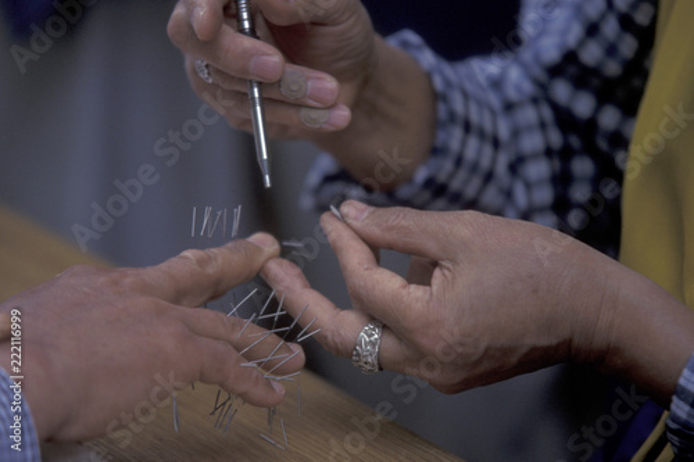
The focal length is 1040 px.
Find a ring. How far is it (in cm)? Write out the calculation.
Pixel: (368, 347)
Edges: (362, 371), (374, 321)
Size in pixels = √((374 − 362)² + (371 − 321)²) = 51 px
True size ≈ 2.1 cm
Depth = focal length × true size / size in pixels = 1040 × 2.1 / 51 = 42.8 cm
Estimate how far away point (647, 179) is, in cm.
49.5
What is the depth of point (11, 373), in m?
0.351
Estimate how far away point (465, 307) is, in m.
0.404
